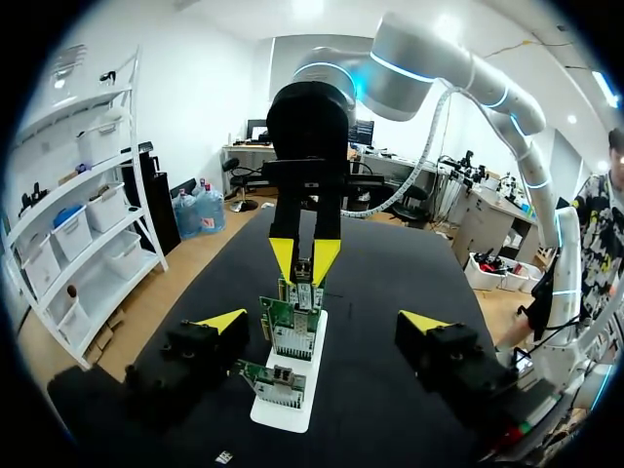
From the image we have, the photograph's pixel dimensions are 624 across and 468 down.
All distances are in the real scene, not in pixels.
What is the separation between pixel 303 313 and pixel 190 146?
246.4 cm

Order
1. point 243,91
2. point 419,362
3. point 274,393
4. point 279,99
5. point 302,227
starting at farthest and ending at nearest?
1. point 243,91
2. point 302,227
3. point 274,393
4. point 279,99
5. point 419,362

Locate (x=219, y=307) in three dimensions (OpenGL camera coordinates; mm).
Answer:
(-198, -135, -348)

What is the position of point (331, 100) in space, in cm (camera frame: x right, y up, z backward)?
(0.8, 10.4, -13.0)

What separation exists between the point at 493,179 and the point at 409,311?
114.44 inches

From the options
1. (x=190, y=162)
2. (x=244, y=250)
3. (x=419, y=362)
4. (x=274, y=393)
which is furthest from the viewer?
(x=190, y=162)

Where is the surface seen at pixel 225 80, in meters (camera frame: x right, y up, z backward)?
(-1.274, 2.102, -1.900)

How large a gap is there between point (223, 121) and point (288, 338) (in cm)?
292.3

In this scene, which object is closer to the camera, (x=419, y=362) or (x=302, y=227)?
(x=419, y=362)

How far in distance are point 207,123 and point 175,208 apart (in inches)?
46.74

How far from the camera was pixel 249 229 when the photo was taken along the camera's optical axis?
59.5 centimetres

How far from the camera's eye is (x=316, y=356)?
29.0 cm

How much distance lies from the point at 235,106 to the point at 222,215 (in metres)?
1.734

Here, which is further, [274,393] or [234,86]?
[234,86]

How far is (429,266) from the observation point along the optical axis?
0.512 metres

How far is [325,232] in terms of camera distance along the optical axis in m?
0.179

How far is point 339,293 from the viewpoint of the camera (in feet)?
1.367

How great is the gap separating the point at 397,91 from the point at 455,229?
2.951 m

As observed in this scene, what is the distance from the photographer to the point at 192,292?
362 millimetres

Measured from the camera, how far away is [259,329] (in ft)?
1.067

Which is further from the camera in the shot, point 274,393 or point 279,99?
point 274,393

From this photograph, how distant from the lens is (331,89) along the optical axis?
135 mm

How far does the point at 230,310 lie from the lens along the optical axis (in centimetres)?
34.7
